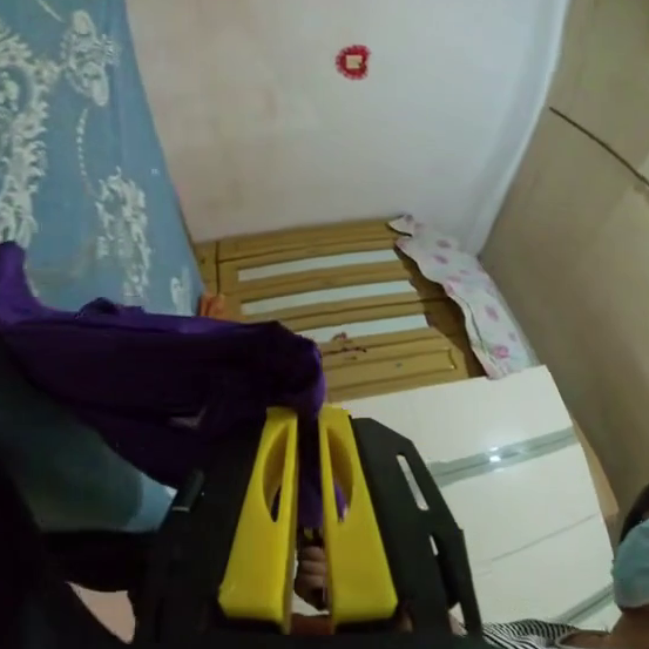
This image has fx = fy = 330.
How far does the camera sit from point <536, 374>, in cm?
Roughly 268.5 cm from the viewpoint.
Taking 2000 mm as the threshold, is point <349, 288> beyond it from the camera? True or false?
true
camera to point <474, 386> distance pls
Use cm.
I'd estimate 259.2 cm.
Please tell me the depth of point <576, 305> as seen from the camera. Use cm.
Around 303.7 cm.
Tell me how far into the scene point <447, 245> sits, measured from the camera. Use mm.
Around 3887 mm.
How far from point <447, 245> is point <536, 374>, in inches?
It comes to 73.6 in.
